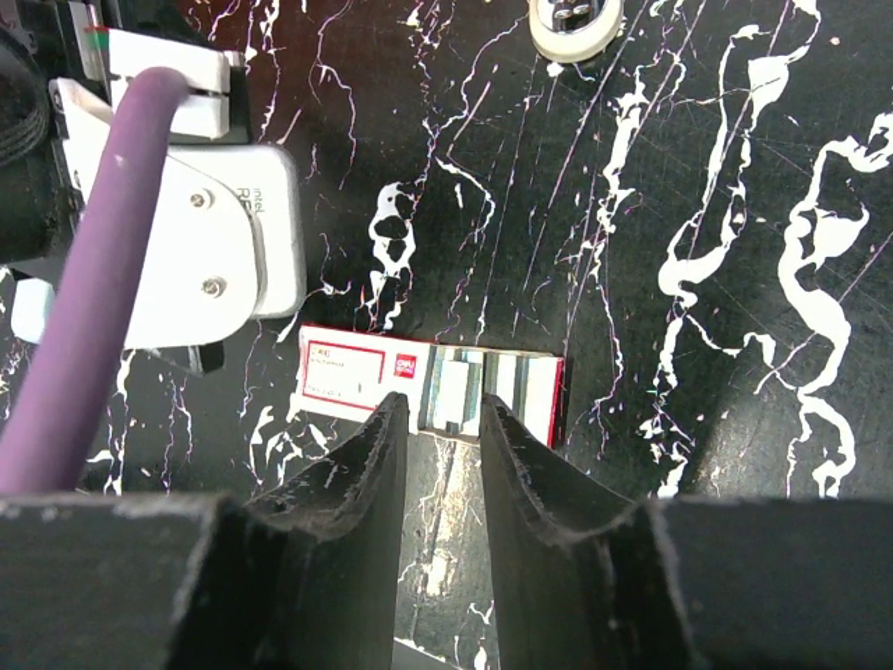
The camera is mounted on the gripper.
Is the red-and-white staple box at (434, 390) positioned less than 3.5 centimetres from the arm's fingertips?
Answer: no
